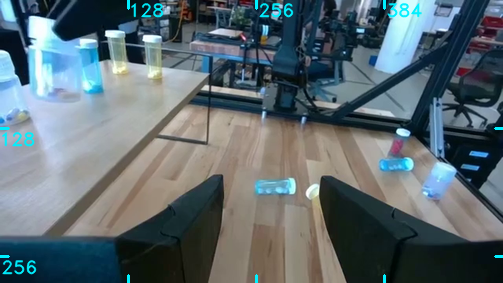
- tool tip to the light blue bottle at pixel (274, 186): 31.0 centimetres.
